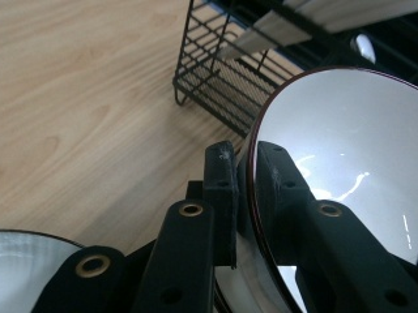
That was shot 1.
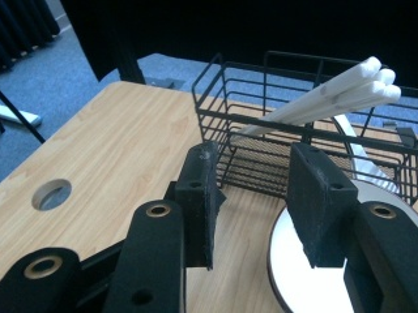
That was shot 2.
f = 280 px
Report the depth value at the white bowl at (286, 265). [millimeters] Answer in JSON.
{"answer_mm": 197}
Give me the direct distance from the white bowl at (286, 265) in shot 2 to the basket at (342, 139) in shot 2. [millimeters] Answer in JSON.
{"answer_mm": 104}
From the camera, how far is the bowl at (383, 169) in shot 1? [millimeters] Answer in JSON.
{"answer_mm": 181}
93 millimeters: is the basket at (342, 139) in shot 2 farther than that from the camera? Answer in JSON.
{"answer": true}
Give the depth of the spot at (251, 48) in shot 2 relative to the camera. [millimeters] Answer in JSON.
{"answer_mm": 1231}
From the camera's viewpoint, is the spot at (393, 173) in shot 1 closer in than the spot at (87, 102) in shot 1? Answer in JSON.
{"answer": true}
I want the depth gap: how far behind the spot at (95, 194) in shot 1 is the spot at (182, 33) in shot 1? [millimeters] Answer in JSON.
{"answer_mm": 132}
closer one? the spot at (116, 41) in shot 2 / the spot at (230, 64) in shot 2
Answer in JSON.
{"answer": "spot at (230, 64) in shot 2"}
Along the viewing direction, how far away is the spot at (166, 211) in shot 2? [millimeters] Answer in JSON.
{"answer_mm": 72}
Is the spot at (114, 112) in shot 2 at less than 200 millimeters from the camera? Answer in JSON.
{"answer": false}
